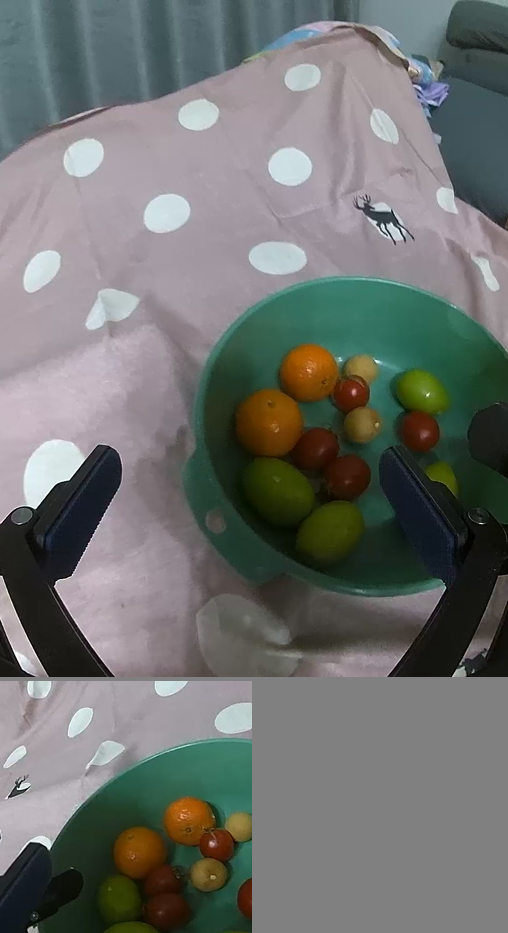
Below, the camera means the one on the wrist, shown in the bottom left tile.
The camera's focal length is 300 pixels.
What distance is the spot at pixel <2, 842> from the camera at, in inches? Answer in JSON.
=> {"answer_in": 16.9}
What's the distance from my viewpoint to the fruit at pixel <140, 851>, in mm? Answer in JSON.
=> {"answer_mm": 244}
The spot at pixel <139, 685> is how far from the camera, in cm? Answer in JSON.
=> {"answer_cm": 52.1}
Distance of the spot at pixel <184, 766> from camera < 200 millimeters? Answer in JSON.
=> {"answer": false}
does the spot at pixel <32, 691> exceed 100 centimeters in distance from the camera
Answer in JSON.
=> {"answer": false}
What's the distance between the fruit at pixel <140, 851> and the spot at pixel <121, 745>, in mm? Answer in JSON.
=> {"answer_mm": 237}
